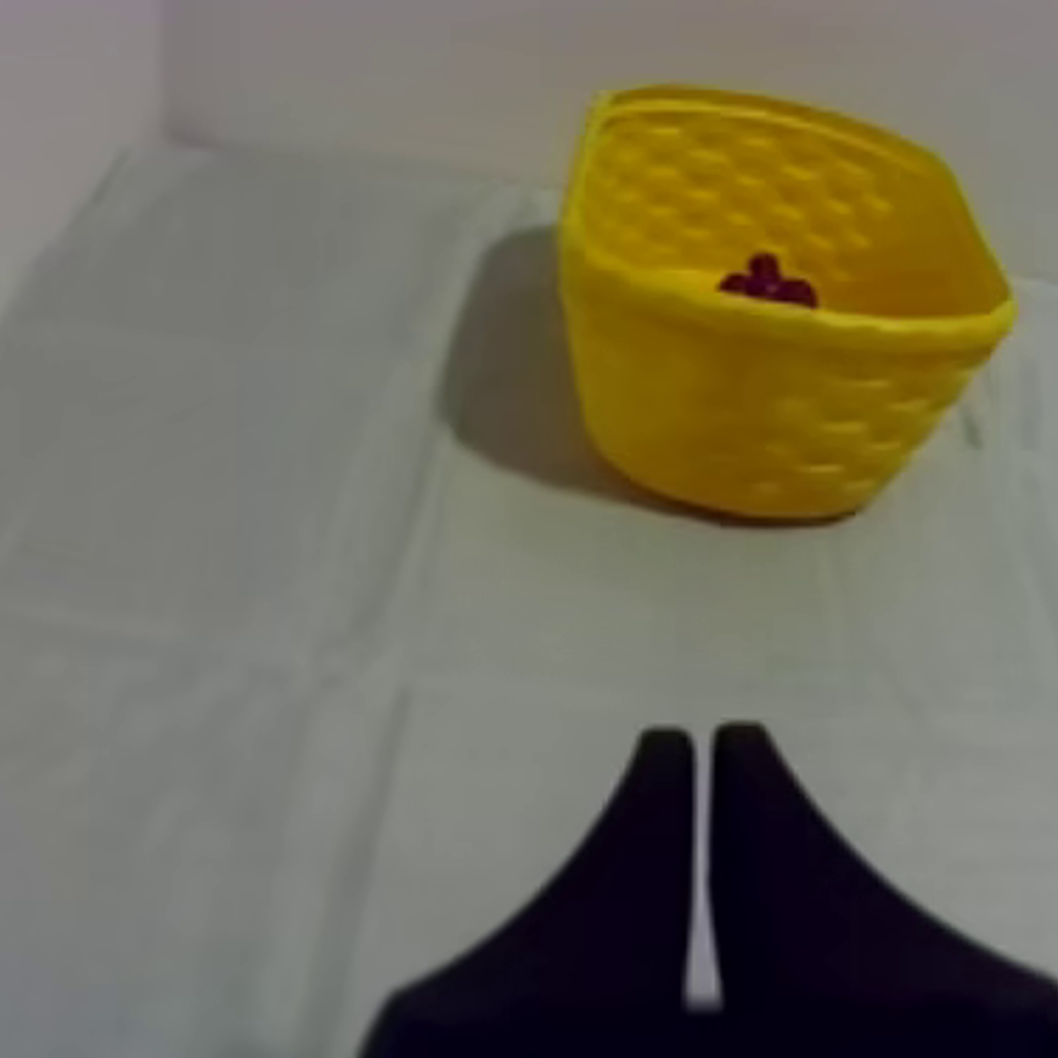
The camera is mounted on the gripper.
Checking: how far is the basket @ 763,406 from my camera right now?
Around 16.5 in.
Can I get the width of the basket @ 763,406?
Something like 6.7 in.
